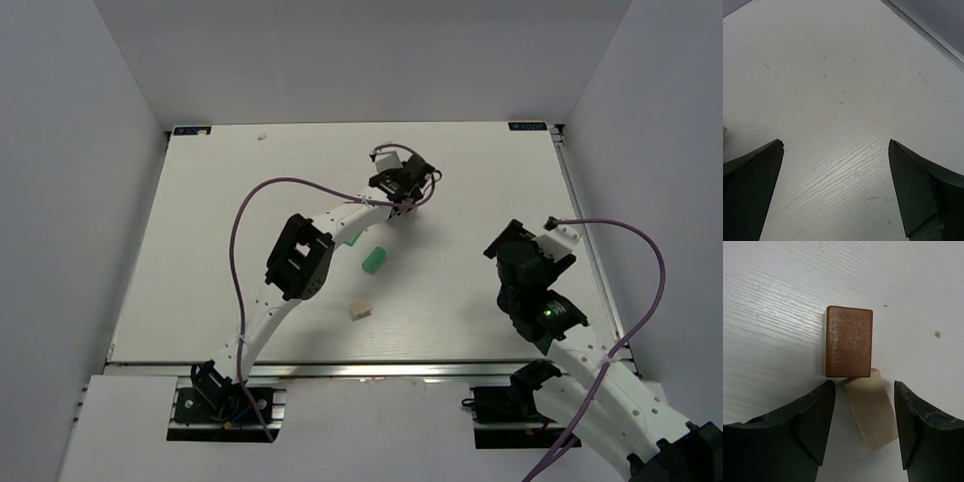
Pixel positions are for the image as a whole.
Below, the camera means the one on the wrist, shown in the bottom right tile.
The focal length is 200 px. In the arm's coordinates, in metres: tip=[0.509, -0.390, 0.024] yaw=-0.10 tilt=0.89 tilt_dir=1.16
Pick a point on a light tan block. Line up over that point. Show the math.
Light tan block: pixel (873, 416)
Where the gripper would land: (863, 385)
Gap right in the picture ≈ 0.006 m
Gap up in the picture ≈ -0.022 m
Picture right, in the arm's axes = (cos(yaw), sin(yaw)) = (cos(-0.10), sin(-0.10)) = (0.995, -0.100)
Picture up, in the arm's axes = (-sin(yaw), cos(yaw)) = (0.100, 0.995)
Move = gap right × picture right + gap up × picture up = 0.006 × (0.995, -0.100) + (-0.022) × (0.100, 0.995) = (0.004, -0.022) m
New position = tip + move = (0.509, -0.390) + (0.004, -0.022) = (0.513, -0.412) m
Length of the move = √(0.004² + (-0.022)²) = 0.022 m
Lined up before the move (within 0.02 m)? 0.022 ≥ 0.02, so no
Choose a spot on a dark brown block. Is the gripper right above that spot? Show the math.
Dark brown block: pixel (848, 336)
Where the gripper would land: (863, 385)
Gap right in the picture ≈ -0.017 m
Gap up in the picture ≈ 0.035 m
Picture right, in the arm's axes = (cos(yaw), sin(yaw)) = (cos(-0.10), sin(-0.10)) = (0.995, -0.100)
Picture up, in the arm's axes = (-sin(yaw), cos(yaw)) = (0.100, 0.995)
Move = gap right × picture right + gap up × picture up = -0.017 × (0.995, -0.100) + 0.035 × (0.100, 0.995) = (-0.013, 0.037) m
New position = tip + move = (0.509, -0.390) + (-0.013, 0.037) = (0.496, -0.353) m
Length of the move = √((-0.013)² + 0.037²) = 0.039 m
Lined up (within 0.02 m)? 0.039 ≥ 0.02, so no
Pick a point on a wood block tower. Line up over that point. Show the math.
Wood block tower: pixel (849, 361)
Where the gripper would land: (863, 385)
Gap right in the picture ≈ -0.015 m
Gap up in the picture ≈ 0.020 m
Picture right, in the arm's axes = (cos(yaw), sin(yaw)) = (cos(-0.10), sin(-0.10)) = (0.995, -0.100)
Picture up, in the arm's axes = (-sin(yaw), cos(yaw)) = (0.100, 0.995)
Move = gap right × picture right + gap up × picture up = -0.015 × (0.995, -0.100) + 0.020 × (0.100, 0.995) = (-0.013, 0.021) m
New position = tip + move = (0.509, -0.390) + (-0.013, 0.021) = (0.496, -0.369) m
Length of the move = √((-0.013)² + 0.021²) = 0.025 m
Lined up before the move (within 0.02 m)? 0.025 ≥ 0.02, so no
